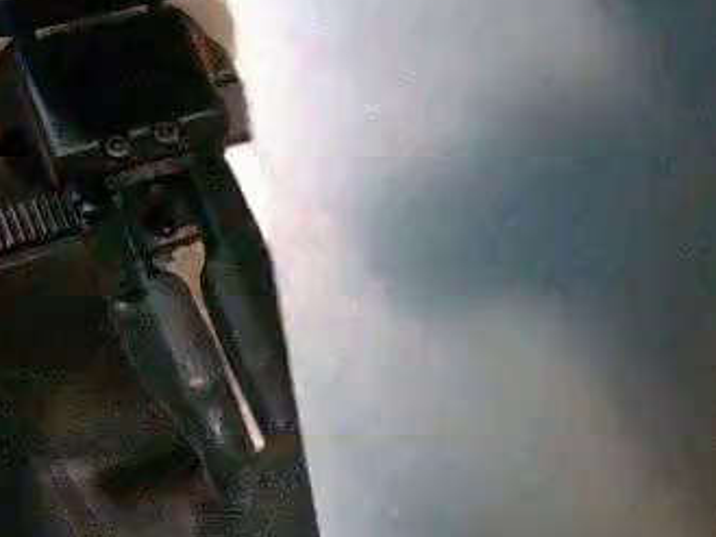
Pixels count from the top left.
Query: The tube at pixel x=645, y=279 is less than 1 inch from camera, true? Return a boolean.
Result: false
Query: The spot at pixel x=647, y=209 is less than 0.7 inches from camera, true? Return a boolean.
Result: false
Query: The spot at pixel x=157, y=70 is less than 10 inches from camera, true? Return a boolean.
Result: true
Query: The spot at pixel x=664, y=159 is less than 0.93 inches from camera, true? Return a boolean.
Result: false
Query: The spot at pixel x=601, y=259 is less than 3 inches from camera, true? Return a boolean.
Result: true
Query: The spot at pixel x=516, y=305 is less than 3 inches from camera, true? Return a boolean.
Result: true
